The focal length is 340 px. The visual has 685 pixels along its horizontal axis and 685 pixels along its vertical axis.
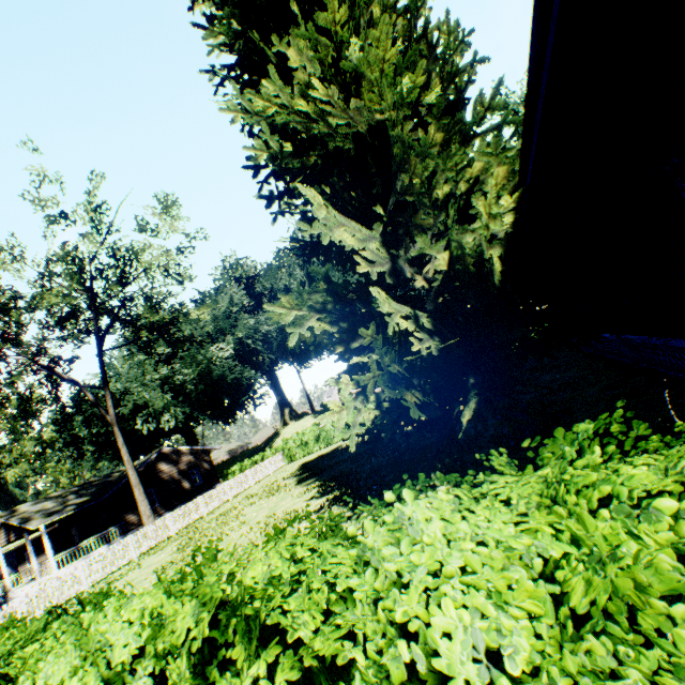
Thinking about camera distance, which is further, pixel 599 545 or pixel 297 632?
pixel 297 632

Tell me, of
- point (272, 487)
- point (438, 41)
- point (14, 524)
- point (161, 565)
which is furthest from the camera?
point (14, 524)

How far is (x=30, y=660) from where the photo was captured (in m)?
2.53

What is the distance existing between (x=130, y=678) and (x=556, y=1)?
5270 mm

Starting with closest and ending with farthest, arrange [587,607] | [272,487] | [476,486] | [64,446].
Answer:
[587,607] < [476,486] < [272,487] < [64,446]

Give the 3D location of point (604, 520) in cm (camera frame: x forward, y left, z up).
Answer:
(112, -86, -58)

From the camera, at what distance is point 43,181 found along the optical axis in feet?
60.5

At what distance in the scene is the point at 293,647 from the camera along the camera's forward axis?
1.75 metres

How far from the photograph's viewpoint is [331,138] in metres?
7.86

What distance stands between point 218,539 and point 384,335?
13.8 feet

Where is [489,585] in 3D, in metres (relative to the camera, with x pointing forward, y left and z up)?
(1.14, -0.49, -0.81)

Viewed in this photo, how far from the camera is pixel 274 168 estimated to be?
875 centimetres

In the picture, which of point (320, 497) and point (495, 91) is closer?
point (495, 91)

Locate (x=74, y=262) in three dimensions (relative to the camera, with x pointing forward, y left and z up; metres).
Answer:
(20.45, 16.01, 4.76)

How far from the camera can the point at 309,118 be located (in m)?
9.52

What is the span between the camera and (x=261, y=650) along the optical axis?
1.62 metres

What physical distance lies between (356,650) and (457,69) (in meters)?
10.8

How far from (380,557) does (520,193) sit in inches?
218

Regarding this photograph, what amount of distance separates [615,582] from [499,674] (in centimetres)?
44

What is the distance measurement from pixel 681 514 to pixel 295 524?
11468mm

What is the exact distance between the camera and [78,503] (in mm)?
26406

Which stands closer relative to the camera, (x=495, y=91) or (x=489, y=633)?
(x=489, y=633)

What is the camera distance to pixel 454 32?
7875 millimetres
